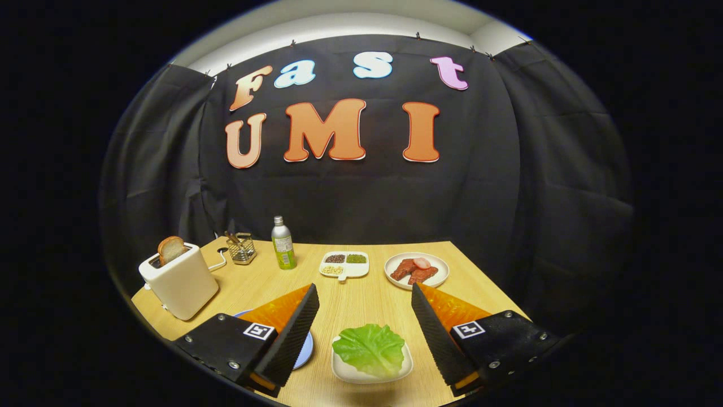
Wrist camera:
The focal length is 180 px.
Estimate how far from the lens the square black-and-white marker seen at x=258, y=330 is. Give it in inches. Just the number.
2.4

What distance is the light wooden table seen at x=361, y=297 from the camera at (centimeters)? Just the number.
42.4

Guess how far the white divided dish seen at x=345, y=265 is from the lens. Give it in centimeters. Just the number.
56.1

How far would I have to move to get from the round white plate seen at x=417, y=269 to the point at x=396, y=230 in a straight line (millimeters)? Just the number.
311

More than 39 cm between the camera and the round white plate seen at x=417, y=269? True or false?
True.

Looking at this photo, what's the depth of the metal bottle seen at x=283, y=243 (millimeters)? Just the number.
515

